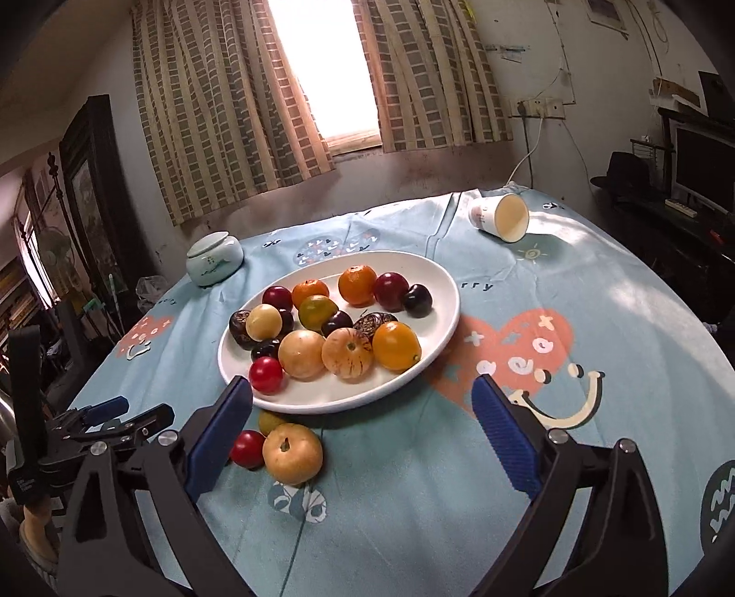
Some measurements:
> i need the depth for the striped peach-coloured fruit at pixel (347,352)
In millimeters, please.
218 millimeters from the camera.
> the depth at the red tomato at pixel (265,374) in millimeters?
It's roughly 225 millimeters from the lens.
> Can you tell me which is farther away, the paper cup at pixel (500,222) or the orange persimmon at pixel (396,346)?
The paper cup is farther.
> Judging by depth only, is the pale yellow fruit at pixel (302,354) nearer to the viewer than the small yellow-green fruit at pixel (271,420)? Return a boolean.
false
